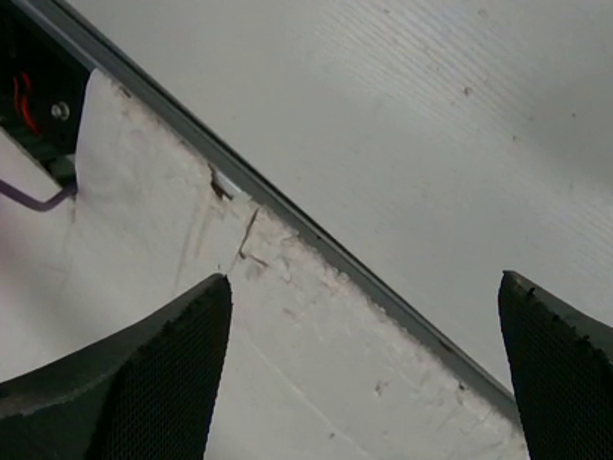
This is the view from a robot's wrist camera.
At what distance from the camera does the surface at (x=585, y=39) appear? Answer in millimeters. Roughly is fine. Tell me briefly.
226 millimeters.

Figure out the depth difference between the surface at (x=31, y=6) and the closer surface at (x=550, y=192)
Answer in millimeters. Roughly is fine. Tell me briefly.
Just about 191 millimeters.

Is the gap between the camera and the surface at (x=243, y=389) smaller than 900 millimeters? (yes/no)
yes

